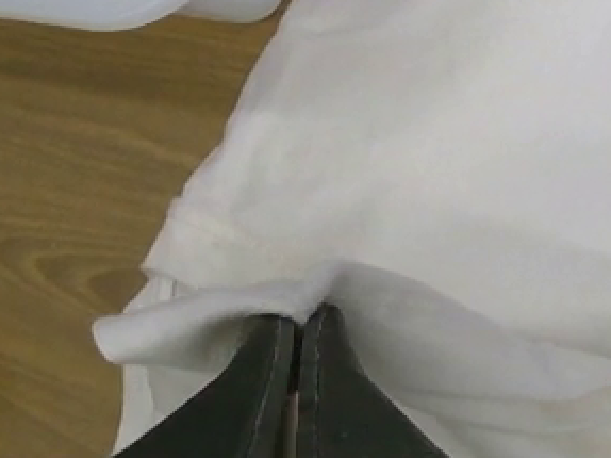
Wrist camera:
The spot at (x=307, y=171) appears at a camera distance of twenty-nine centimetres.
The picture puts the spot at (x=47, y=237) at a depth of thirty-four centimetres.
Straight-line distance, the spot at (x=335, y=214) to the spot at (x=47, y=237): thirteen centimetres.
